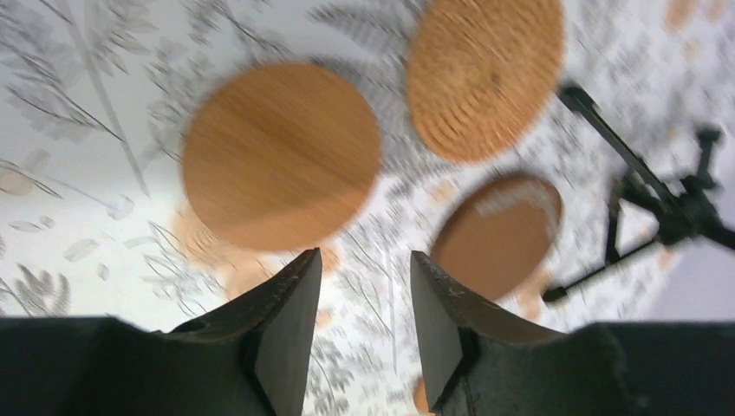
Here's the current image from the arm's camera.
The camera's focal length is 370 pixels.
Would the woven coaster at x=486, y=78 have to move leftward in the picture to reach its centre?
[a] no
[b] yes
b
If the camera pans left, will the woven coaster at x=486, y=78 drift toward the middle of the frame?
[a] yes
[b] no
b
